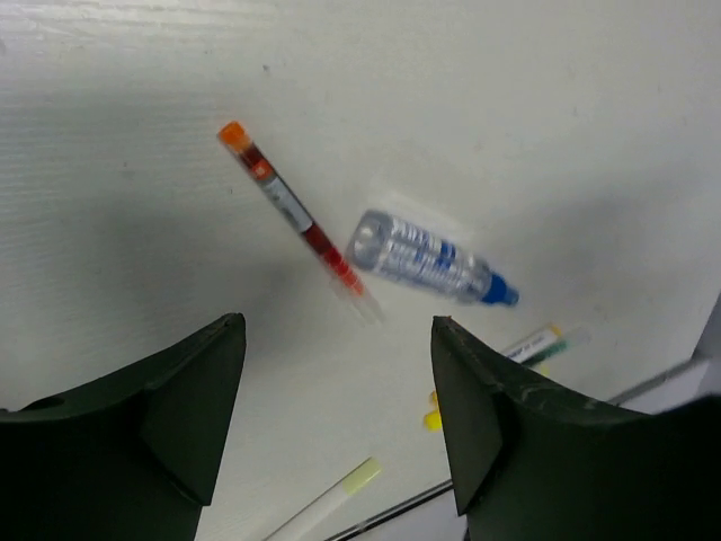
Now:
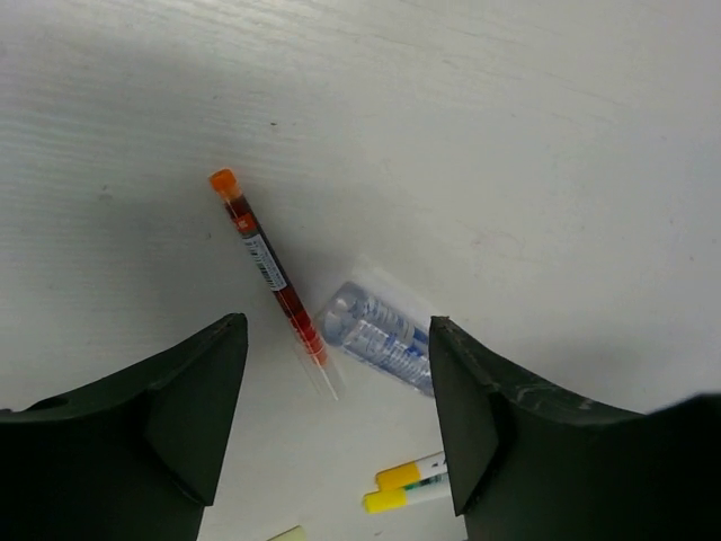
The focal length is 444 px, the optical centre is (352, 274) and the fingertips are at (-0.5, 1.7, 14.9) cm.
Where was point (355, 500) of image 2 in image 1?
[417, 422]
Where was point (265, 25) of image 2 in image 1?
out of view
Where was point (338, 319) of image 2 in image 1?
[366, 247]
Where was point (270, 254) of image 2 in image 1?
[291, 196]
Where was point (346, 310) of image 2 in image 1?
[371, 237]
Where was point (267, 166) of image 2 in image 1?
[269, 109]
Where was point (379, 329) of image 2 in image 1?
[406, 248]
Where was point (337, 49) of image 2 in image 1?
out of view
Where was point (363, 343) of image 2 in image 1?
[394, 264]
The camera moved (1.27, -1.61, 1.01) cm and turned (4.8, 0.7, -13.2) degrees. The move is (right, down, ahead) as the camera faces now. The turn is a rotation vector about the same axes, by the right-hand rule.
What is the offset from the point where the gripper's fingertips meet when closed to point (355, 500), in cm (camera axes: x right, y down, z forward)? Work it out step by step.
In image 1: (417, 422)
Lens distortion: small, but the point shifts too little to triangulate reliably
Estimated depth: about 31.9 cm
Right of the camera: about 0.2 cm
Down from the camera: about 16.4 cm
From the fingertips = (right, down, depth) - fingertips = (0.2, 16.4, 31.9) - (-0.5, 1.7, 14.9) = (0.7, 14.7, 17.0) cm
Is that point where the fingertips would close? no
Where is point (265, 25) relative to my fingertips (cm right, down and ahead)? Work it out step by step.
In image 1: out of view, so can't triangulate
Estimated depth: about 16.1 cm
Right of the camera: about -3.2 cm
Down from the camera: about -9.2 cm
From the fingertips = (right, down, depth) - fingertips = (-3.2, -9.2, 16.1) - (-0.5, 1.7, 14.9) = (-2.7, -10.9, 1.2) cm
Is that point where the fingertips would close? no
